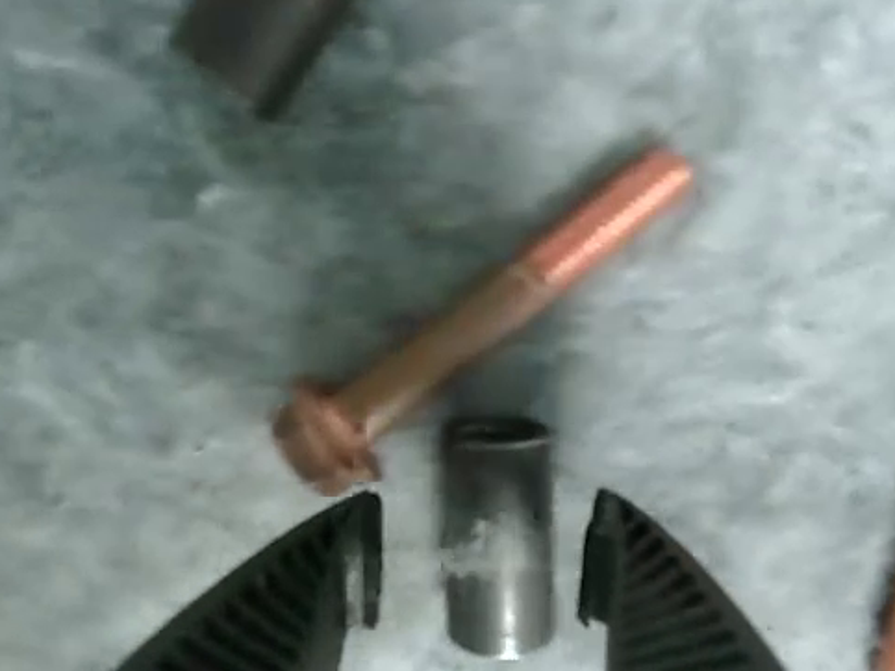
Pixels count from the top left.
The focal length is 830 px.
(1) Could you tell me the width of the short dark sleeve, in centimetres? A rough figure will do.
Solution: 2 centimeters
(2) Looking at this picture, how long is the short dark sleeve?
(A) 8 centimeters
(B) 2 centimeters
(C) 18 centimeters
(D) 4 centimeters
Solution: D
